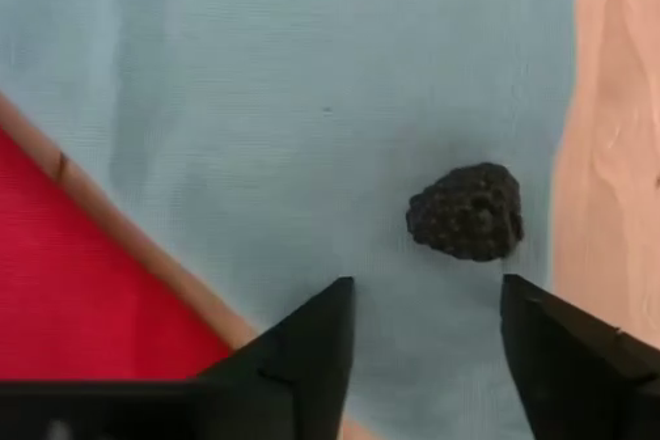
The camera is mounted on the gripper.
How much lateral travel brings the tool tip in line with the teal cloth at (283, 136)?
Left by 3.3cm
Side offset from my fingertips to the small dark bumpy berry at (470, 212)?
Right by 1.0cm
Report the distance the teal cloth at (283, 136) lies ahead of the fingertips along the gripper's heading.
0.7cm
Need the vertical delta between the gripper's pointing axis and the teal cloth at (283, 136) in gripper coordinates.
Up by 3.9cm
